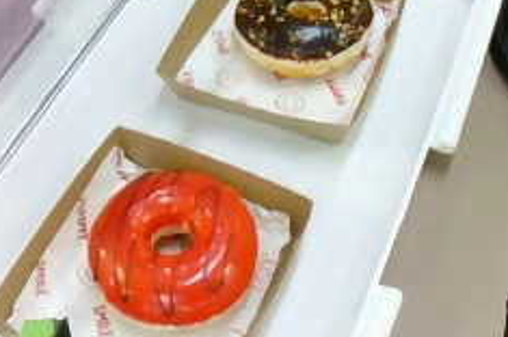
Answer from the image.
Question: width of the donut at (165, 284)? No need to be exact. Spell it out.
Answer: Nine centimetres

